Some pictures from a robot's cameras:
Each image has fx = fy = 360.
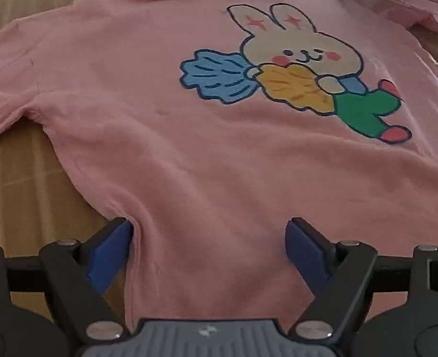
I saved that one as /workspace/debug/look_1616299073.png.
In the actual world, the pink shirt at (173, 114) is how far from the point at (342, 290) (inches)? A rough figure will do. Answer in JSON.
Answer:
{"answer_in": 6}
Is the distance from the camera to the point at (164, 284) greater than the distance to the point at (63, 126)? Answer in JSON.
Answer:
{"answer": false}
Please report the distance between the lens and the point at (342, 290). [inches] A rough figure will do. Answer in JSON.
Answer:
{"answer_in": 3}
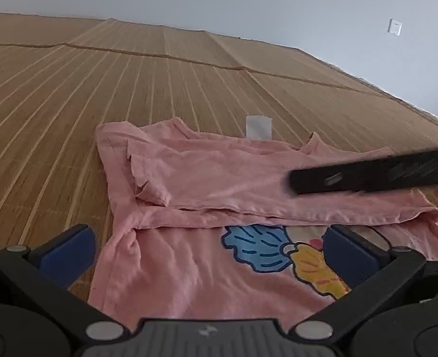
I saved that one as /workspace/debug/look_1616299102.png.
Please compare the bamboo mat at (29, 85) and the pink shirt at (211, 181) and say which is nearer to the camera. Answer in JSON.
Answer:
{"answer": "pink shirt"}
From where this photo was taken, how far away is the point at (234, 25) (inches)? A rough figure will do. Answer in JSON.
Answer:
{"answer_in": 66}
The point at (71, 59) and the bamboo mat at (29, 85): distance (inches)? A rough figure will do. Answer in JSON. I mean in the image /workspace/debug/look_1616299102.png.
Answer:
{"answer_in": 8}
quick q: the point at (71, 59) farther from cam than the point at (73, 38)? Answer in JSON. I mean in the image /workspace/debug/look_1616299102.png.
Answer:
{"answer": false}
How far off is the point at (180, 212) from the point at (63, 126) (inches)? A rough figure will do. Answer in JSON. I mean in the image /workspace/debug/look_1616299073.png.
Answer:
{"answer_in": 4}
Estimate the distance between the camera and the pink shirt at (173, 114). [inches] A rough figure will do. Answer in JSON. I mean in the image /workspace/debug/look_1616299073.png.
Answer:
{"answer_in": 8}
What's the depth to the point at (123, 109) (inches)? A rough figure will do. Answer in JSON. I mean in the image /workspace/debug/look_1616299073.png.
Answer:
{"answer_in": 8}
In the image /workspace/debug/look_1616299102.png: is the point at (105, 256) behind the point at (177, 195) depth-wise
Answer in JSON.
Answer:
{"answer": false}
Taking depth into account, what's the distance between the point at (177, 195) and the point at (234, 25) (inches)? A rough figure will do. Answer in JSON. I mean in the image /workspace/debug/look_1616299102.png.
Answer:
{"answer_in": 64}
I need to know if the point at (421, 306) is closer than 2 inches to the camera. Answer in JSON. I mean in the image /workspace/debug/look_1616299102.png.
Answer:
{"answer": false}
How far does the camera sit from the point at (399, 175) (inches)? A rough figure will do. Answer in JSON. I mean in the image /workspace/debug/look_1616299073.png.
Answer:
{"answer_in": 7}
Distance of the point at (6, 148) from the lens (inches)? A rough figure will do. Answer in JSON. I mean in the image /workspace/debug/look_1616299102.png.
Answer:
{"answer_in": 11}
